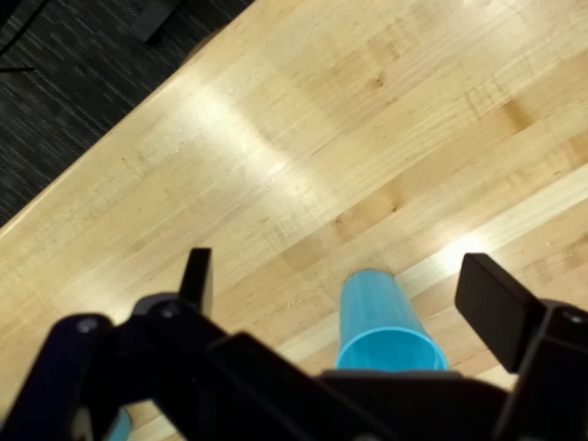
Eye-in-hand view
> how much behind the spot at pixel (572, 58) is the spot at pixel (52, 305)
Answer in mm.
98 mm
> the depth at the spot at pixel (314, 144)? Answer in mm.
384 mm
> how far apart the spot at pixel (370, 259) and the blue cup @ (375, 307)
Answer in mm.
79 mm
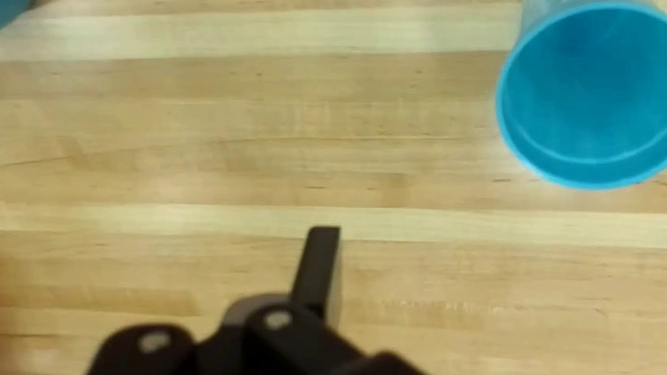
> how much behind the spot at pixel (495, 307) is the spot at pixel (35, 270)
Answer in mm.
93 mm
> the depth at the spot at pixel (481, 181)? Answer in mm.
400 mm
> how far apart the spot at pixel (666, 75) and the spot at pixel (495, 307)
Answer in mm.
228 mm
